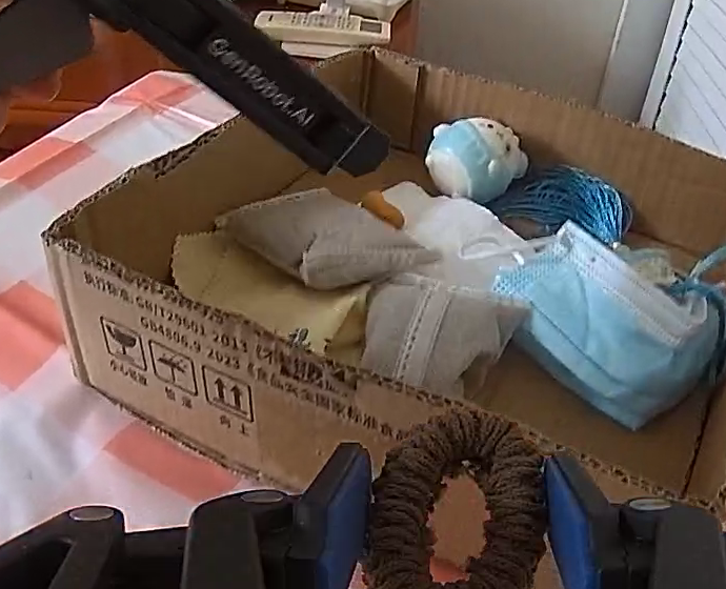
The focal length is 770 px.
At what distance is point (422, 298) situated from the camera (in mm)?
316

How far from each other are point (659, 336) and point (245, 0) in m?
0.718

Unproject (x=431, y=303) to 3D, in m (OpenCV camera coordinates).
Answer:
(0.027, 0.004, 0.313)

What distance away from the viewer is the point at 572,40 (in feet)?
3.278

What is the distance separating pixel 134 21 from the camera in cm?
17.1

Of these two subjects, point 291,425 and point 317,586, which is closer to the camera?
point 317,586

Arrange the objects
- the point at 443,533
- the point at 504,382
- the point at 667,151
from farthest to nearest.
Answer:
the point at 667,151 > the point at 504,382 > the point at 443,533

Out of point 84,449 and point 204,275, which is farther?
point 204,275

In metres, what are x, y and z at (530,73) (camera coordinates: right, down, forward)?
(0.228, -0.307, 1.040)

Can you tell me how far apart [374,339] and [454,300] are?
0.036 m

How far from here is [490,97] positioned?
430 mm

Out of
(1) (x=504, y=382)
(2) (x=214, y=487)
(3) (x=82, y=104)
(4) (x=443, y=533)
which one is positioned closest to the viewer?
(4) (x=443, y=533)

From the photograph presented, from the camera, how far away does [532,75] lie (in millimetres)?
1043

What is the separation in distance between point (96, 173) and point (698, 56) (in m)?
0.713

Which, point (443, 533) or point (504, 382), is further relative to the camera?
point (504, 382)

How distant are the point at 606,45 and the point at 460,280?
2.582 ft

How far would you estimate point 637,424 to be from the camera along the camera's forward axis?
0.297 meters

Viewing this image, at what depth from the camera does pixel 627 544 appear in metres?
0.092

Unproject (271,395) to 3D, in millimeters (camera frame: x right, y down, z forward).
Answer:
(-30, 33, 257)

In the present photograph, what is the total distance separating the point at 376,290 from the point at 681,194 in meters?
0.191

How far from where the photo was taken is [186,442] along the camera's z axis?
0.998 ft

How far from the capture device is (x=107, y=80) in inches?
26.82

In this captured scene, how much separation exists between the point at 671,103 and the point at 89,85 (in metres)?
0.688
